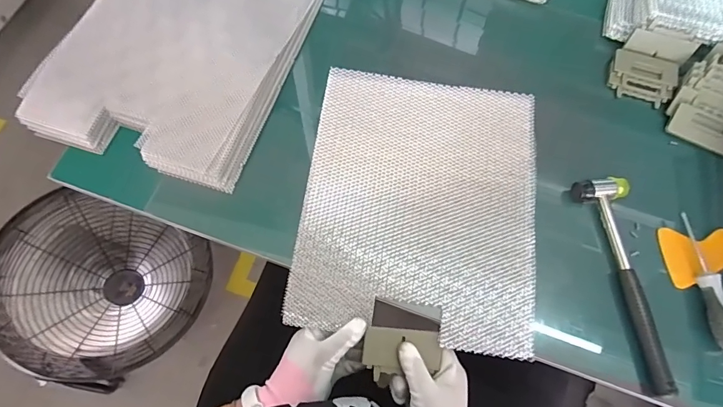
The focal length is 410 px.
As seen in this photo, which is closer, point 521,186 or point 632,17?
point 521,186

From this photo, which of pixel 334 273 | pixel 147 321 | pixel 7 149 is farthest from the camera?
pixel 7 149

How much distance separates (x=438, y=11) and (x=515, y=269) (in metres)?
0.913

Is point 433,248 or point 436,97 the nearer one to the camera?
point 433,248

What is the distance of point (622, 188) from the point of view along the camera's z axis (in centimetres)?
49.1

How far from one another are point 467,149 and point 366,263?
0.643ft

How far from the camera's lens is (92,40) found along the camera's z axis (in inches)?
20.83

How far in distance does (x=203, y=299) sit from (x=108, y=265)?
0.248 meters

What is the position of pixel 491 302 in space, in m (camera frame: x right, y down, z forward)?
(0.146, 0.112, 0.460)

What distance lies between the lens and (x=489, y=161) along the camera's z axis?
0.513 meters

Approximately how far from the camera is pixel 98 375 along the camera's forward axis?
3.158 ft

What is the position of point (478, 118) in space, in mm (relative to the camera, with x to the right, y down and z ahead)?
(153, -110, 532)

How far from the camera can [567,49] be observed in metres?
0.653

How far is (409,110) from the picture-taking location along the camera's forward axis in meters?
0.534

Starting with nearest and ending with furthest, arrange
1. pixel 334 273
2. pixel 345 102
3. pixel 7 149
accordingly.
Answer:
pixel 334 273
pixel 345 102
pixel 7 149

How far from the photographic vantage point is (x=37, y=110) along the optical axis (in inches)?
19.83

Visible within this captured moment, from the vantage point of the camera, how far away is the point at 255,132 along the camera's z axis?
0.520 metres

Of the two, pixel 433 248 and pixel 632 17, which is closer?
pixel 433 248

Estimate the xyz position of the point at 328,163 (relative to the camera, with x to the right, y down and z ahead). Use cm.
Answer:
(-4.0, -4.8, 49.9)

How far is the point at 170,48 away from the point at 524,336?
0.563 meters

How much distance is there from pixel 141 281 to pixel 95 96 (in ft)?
1.715

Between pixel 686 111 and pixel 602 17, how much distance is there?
19.2 cm

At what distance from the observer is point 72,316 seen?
826 mm
